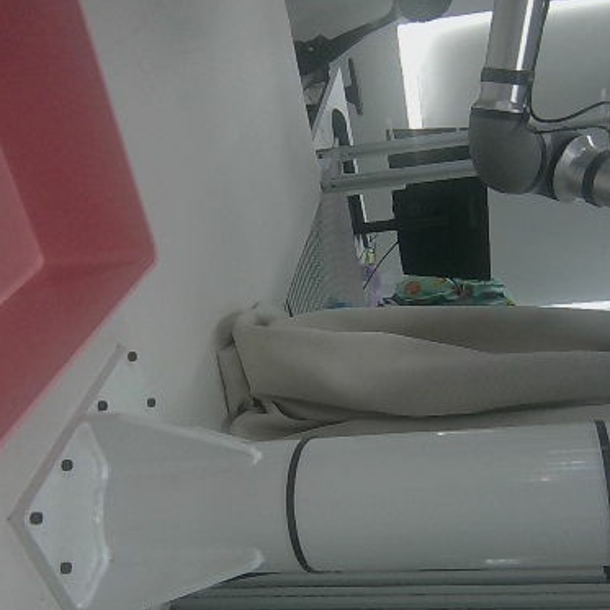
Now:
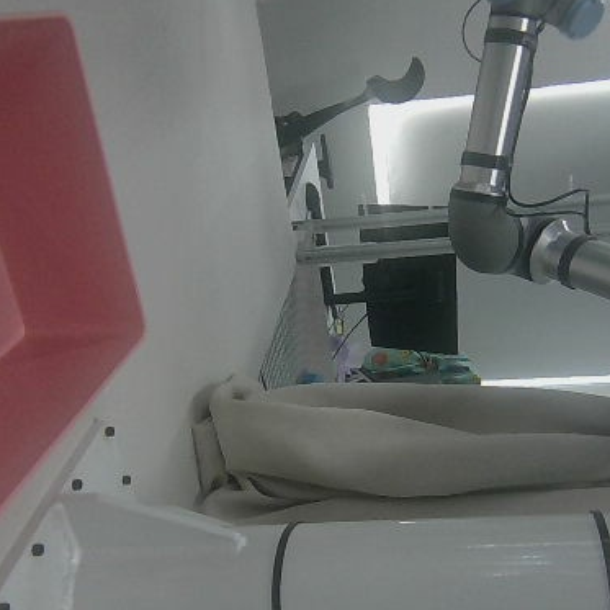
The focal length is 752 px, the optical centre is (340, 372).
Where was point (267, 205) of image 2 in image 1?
[287, 135]
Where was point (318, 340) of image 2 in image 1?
[348, 270]
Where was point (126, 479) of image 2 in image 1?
[151, 402]
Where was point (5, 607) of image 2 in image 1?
[38, 516]
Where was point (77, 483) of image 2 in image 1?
[102, 404]
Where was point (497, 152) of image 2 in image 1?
[518, 67]
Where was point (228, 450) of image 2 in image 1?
[252, 375]
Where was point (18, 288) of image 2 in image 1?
[34, 219]
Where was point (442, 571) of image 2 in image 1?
[446, 479]
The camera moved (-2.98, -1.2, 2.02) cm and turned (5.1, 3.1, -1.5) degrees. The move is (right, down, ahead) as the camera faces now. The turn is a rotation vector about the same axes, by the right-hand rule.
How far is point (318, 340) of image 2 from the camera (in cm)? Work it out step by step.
In image 1: (348, 270)
Lens distortion: small
Without the rotation = (348, 270) rotated by (-5.1, -3.1, 1.5) degrees = (309, 337)
Disparity in x = 309 - 318 = -9 px, too small to triangulate
Depth ≈ 203.6 cm
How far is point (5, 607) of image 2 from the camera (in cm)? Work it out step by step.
In image 1: (38, 516)
Lens distortion: small
Without the rotation = (38, 516) rotated by (-5.1, -3.1, 1.5) degrees = (-22, 582)
Disparity in x = -22 - 5 = -27 px
Pixels from centre = -22 - 340 = -362 px
Depth = (focal length * move right - pixels from centre * move ahead) / disparity = (752 * (-2.98) - (-362) * 2.02) / (-27) = (-2240.96 - (-731.24)) / (-27) = -1509.72 / (-27) = 55.9 cm
